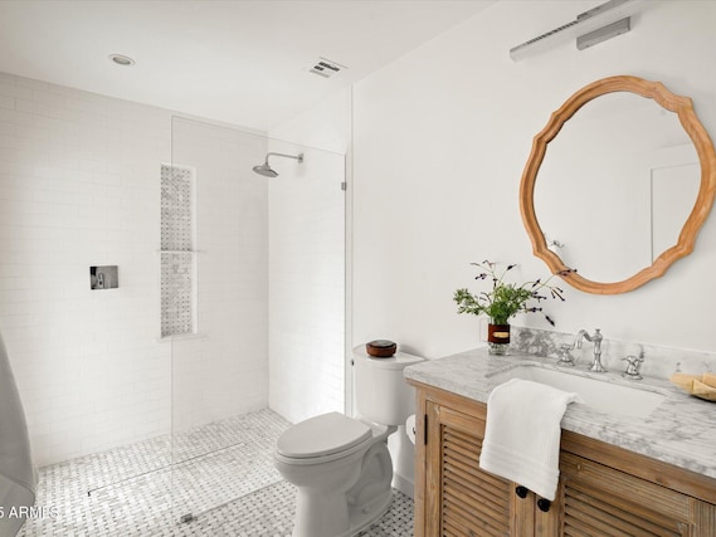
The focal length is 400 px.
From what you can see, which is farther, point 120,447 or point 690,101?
point 120,447

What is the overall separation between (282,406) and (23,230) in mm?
2035

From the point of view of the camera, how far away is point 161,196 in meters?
2.47

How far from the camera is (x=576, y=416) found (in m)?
1.03

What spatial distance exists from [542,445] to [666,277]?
0.79 meters

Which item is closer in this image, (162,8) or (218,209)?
(162,8)

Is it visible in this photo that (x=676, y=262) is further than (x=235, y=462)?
No

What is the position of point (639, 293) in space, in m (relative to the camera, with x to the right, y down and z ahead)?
(1.02, 0.09, 1.41)

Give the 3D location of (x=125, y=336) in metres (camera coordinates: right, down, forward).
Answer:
(-1.73, 0.51, 3.02)

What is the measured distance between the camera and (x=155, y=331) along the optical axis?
3110mm

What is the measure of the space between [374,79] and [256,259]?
137 cm

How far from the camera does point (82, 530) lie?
209 cm

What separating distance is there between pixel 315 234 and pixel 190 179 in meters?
0.83

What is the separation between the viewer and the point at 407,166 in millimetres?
2329

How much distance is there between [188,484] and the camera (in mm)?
2340

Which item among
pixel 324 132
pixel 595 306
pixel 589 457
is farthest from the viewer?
pixel 324 132

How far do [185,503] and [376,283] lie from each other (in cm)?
166

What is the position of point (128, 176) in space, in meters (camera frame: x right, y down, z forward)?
(-1.71, -0.69, 3.03)

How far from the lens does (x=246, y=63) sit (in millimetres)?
2448

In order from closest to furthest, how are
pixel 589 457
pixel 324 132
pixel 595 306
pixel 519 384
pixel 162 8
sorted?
1. pixel 589 457
2. pixel 519 384
3. pixel 595 306
4. pixel 162 8
5. pixel 324 132

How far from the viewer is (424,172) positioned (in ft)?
7.29

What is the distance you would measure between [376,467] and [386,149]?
6.10 ft

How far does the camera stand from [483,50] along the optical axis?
191 centimetres
